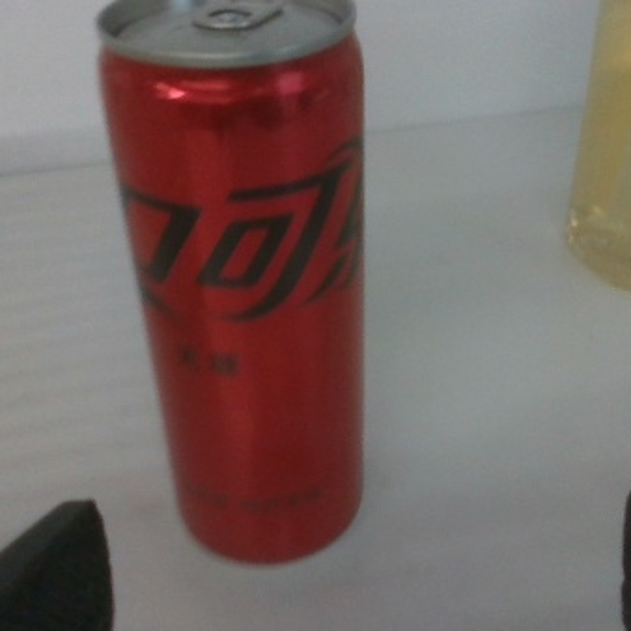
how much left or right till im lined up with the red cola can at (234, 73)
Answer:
About 2.4 centimetres to the left.
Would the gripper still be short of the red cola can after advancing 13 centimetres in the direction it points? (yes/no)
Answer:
No
